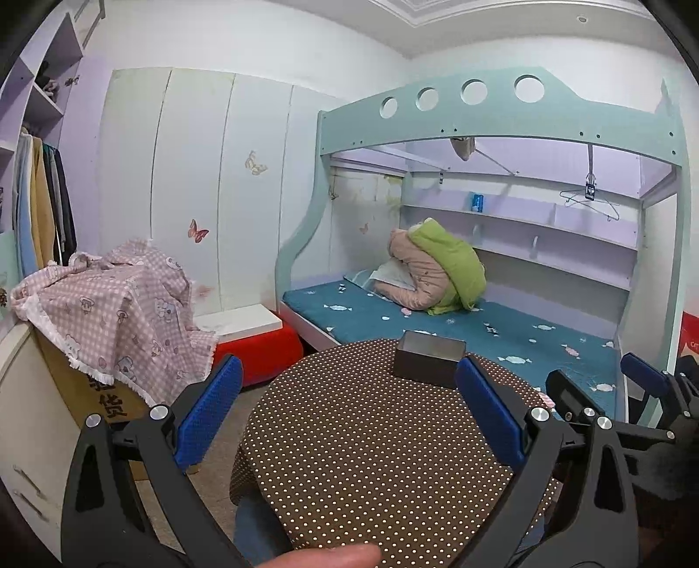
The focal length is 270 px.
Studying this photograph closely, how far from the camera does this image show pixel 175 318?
958 mm

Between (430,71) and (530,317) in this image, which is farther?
(430,71)

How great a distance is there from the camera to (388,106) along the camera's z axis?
117.4 centimetres

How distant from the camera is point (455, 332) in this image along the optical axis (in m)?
1.333

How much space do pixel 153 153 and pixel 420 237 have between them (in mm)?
1646

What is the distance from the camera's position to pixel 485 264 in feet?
5.890

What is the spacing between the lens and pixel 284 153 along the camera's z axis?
1.506 m

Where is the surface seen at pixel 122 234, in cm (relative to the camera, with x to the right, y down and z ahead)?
(-118.5, -24.6, 101.3)

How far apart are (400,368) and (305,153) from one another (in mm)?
1521

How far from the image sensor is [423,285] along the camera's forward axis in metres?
1.550

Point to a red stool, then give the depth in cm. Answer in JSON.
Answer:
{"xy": [258, 345], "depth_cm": 134.0}

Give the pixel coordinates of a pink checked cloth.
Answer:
(109,306)

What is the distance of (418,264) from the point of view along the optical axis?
5.225 ft

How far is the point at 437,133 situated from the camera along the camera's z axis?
959 millimetres

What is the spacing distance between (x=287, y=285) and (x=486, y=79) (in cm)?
161.8

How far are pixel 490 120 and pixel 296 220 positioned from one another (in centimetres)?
128.9

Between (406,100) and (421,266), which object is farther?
(421,266)

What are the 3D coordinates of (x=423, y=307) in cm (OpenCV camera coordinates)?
(44.5, 15.5, 156.3)
